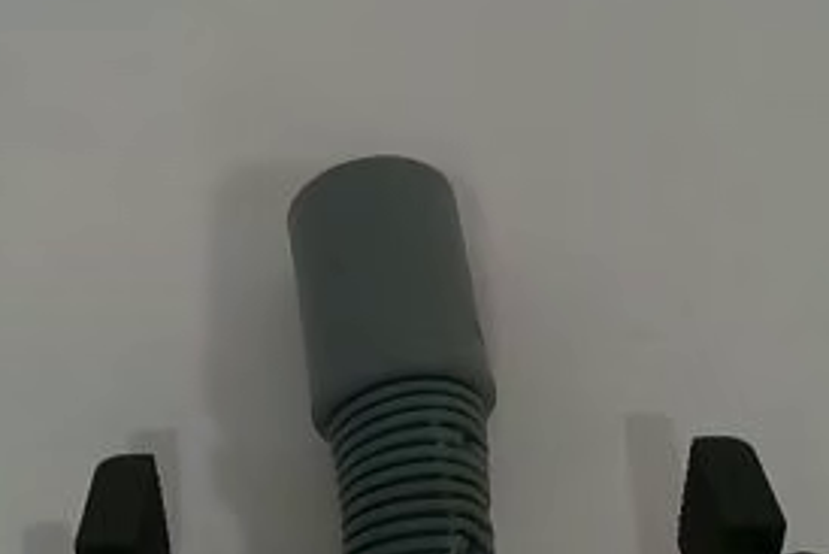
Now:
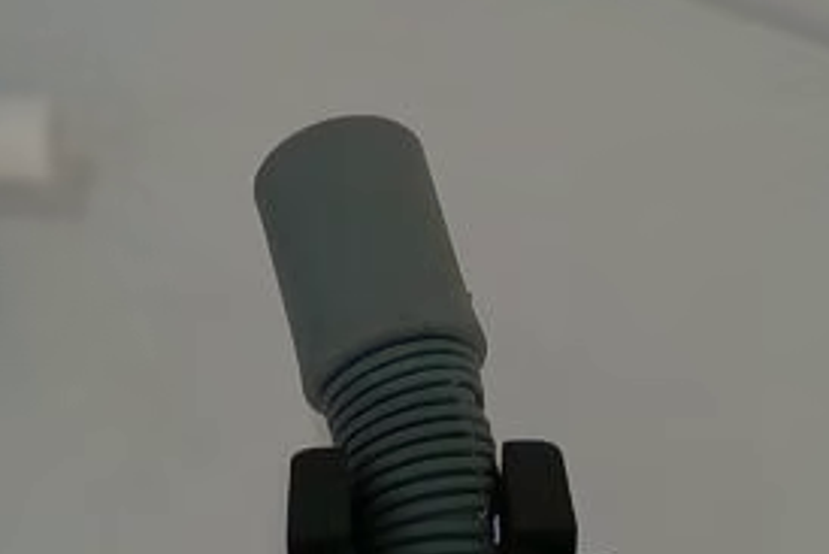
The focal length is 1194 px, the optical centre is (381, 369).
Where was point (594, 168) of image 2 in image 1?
out of view
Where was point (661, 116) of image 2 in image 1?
out of view
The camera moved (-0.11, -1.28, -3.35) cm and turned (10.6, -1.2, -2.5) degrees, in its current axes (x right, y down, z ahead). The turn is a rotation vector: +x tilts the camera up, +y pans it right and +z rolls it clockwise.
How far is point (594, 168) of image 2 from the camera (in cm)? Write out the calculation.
Same point in image 1: out of view, so can't triangulate
Depth ≈ 29.7 cm
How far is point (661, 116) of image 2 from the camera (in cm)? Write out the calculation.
Same point in image 1: out of view, so can't triangulate
Depth ≈ 30.8 cm
